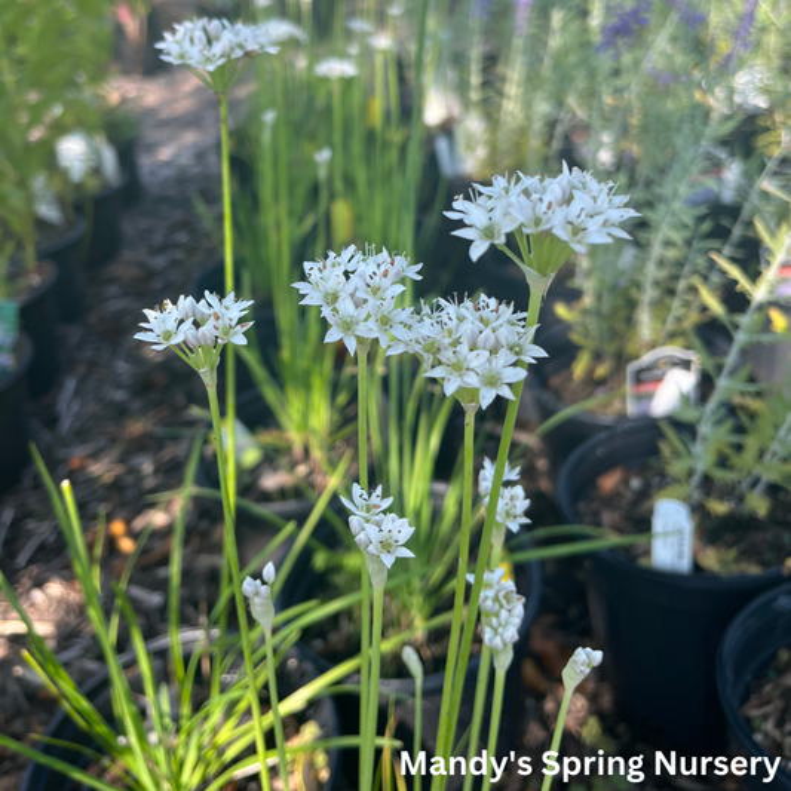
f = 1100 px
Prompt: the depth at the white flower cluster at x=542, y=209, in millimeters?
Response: 319

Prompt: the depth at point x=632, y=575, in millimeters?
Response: 558

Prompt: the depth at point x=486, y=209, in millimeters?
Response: 334

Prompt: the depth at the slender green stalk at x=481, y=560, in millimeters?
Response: 336

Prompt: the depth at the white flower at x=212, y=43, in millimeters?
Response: 441

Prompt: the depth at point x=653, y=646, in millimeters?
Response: 569

